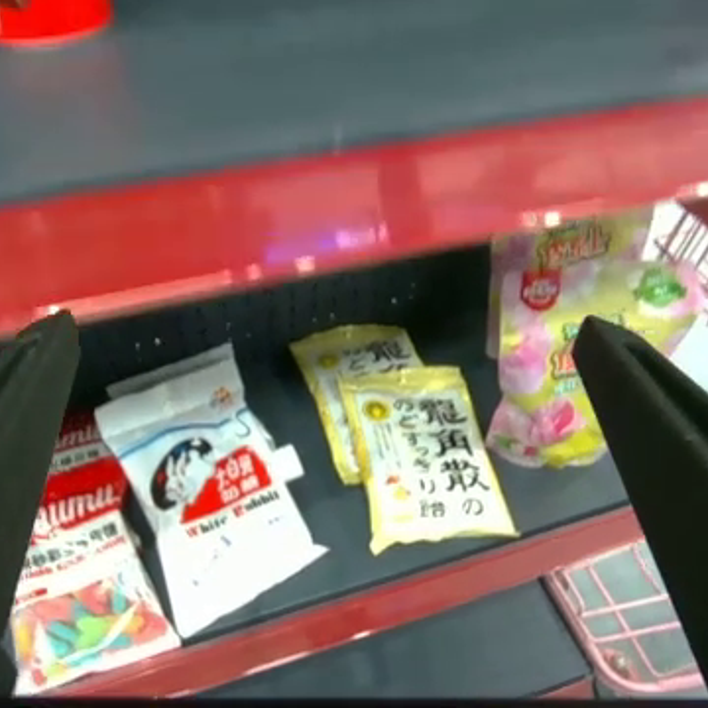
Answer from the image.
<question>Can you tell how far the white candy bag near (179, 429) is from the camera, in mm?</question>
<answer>589 millimetres</answer>
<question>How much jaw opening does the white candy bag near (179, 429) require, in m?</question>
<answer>0.118 metres</answer>
